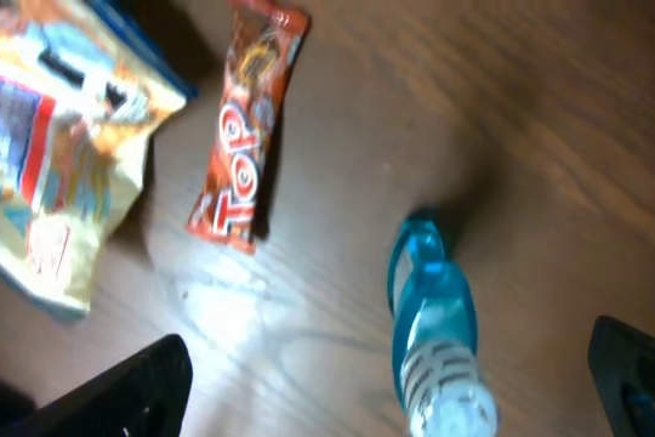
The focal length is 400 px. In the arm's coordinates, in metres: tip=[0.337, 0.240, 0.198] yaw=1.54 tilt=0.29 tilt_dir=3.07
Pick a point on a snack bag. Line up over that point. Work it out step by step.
Snack bag: at (89, 91)
Going straight down, the gripper lands at: (377, 225)
Error right in the image ≈ -0.170 m
Error up in the image ≈ 0.089 m
Image right, in the arm's axes = (cos(yaw), sin(yaw)) = (cos(1.54), sin(1.54)) = (0.031, 1.000)
Image up, in the arm's axes = (-sin(yaw), cos(yaw)) = (-1.000, 0.031)
Move = error right * image right + error up * image up = -0.170 * (0.031, 1.000) + 0.089 * (-1.000, 0.031) = (-0.094, -0.167) m
Target = tip + move = (0.337, 0.240) + (-0.094, -0.167) = (0.243, 0.073) m
Length of the move = sqrt((-0.094)^2 + (-0.167)^2) = 0.192 m
Lined up already (within 0.02 m)? 0.192 >= 0.02, so no
